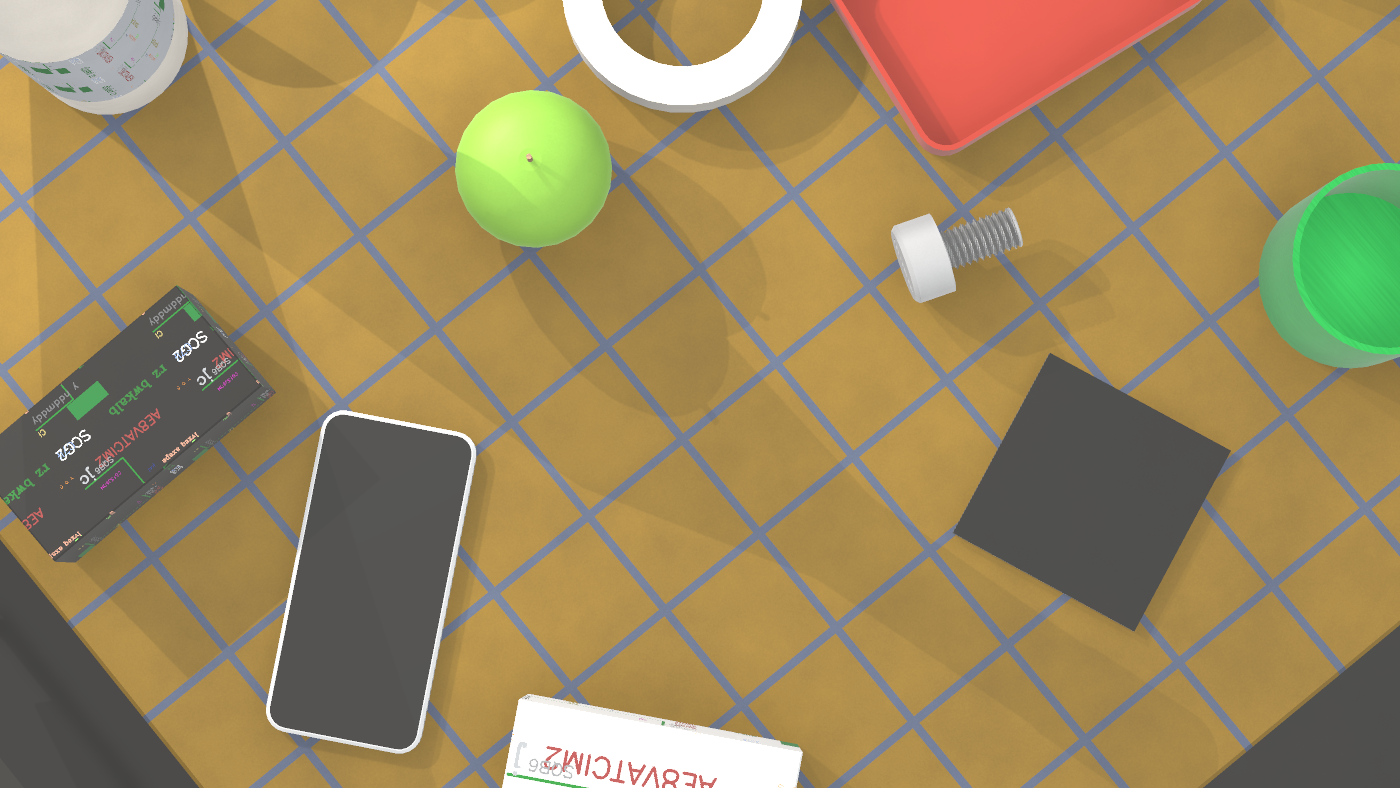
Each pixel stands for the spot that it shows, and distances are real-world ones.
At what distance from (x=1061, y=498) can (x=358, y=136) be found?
1.216ft

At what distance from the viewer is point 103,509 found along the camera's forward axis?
147.2 centimetres

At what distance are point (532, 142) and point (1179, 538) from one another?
13.88 inches

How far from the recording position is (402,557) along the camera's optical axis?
1513 mm

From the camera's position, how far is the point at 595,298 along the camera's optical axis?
1529 millimetres

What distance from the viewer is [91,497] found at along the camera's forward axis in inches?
57.97

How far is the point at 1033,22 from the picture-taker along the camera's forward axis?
5.032 ft

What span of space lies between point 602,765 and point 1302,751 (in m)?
0.866

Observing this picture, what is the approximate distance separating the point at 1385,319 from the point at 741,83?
12.62 inches

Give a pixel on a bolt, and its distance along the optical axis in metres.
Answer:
(948,249), 1.505 metres

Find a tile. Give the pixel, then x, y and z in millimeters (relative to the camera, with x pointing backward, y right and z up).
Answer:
(1091,492), at (-1519, 182, -46)

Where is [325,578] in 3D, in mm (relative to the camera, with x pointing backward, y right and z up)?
(-1513, -174, -86)

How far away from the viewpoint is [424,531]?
1514 millimetres

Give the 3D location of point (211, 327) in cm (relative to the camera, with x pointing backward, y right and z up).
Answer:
(-147.8, -22.1, 3.0)

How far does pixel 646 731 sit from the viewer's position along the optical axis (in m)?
1.435

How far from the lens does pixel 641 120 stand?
1534 mm
